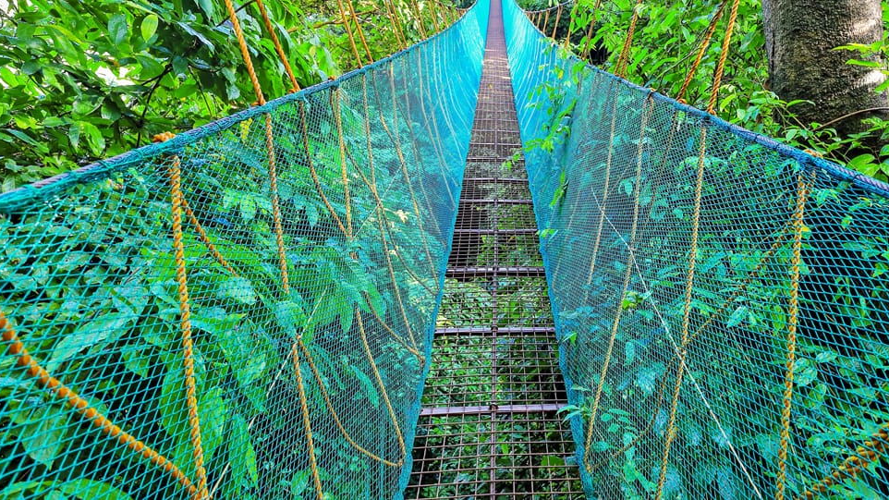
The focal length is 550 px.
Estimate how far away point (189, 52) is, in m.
1.30
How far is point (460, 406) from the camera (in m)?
2.18
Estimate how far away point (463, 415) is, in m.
2.14
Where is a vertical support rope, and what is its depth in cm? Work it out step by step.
Position in the image: (627, 279)
Opposite edges: (586, 468), (652, 91)
Apparent size = √((652 − 586)² + (468 − 91)²) = 383 px
Physical size ≈ 110.0 cm
Distance from the camera = focal length × physical size ÷ apparent size = 550 × 110.0 ÷ 383 = 158.0 cm
